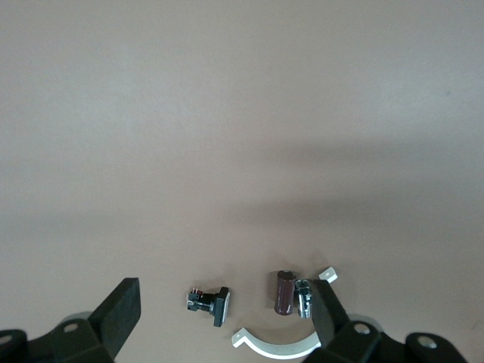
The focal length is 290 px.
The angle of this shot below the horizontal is 79°.
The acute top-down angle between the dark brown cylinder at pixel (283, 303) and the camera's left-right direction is 85°.
